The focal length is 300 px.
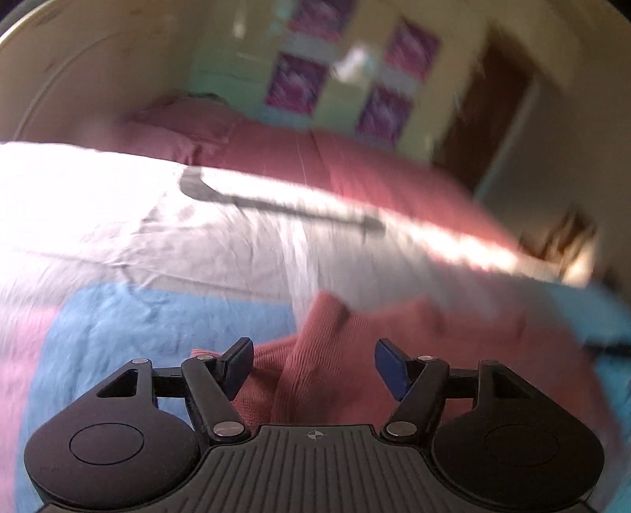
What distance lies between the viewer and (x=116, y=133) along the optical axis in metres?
0.727

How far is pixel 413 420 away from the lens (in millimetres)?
65

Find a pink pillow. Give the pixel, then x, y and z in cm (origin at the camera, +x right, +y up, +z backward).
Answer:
(176,122), at (-60.3, 65.1, -102.4)

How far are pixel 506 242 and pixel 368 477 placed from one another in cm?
144.6

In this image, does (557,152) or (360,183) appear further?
(557,152)

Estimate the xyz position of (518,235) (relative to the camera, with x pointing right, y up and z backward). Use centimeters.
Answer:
(221.1, 45.6, -272.6)

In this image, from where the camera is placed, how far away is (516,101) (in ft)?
7.789

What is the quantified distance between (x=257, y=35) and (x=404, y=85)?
118.1 centimetres

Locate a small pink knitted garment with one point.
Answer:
(327,355)

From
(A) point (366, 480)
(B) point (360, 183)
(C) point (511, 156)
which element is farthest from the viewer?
(C) point (511, 156)

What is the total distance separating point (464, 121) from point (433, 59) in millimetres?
1024

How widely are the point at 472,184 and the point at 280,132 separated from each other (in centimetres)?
271.3

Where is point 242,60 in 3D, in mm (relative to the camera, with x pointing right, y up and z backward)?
(-535, 1494, -1598)

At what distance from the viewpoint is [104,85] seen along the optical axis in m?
0.660

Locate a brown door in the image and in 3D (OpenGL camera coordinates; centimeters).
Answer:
(488, 114), at (186.8, 179.4, -251.0)

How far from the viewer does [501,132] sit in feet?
8.794

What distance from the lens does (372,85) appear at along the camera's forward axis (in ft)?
6.228

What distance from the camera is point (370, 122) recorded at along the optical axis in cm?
210.6

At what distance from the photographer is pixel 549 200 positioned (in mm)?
2322
